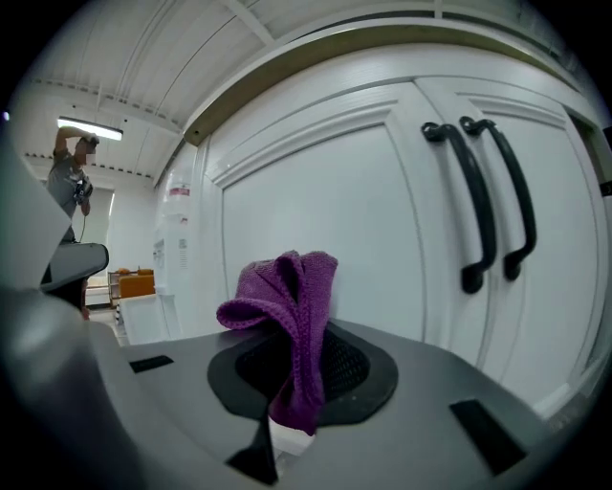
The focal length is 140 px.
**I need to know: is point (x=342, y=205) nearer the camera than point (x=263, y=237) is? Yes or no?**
yes

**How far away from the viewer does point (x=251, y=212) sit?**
Roughly 13.9 centimeters from the viewpoint.

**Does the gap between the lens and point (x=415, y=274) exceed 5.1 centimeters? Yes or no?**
yes

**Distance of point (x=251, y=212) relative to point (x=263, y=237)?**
Best guess: 3.1 centimeters.

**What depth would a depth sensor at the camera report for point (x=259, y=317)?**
About 8.1 centimeters from the camera.

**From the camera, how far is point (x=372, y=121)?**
Depth: 9.0 centimeters.

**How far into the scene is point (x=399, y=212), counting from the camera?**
I'd say 8.5 centimeters.

